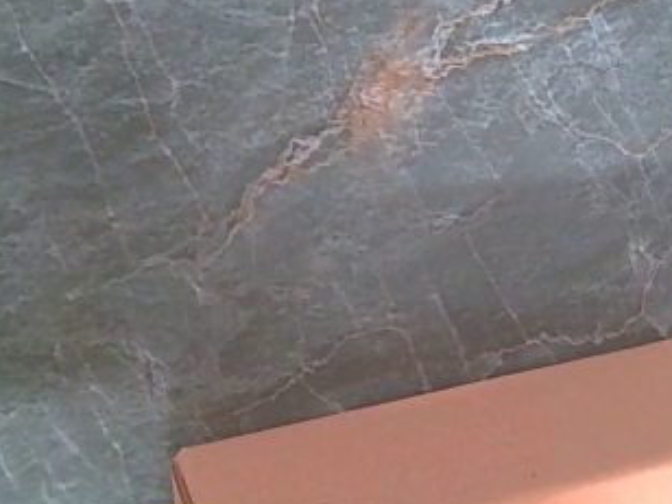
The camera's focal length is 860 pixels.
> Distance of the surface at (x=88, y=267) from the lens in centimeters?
About 11.6 centimeters
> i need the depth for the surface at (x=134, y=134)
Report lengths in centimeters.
About 11.6 centimeters
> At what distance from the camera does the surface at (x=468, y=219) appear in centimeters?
About 13.3 centimeters
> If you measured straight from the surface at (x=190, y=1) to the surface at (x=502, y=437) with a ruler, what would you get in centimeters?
About 7.1 centimeters
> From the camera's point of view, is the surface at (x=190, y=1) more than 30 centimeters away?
No
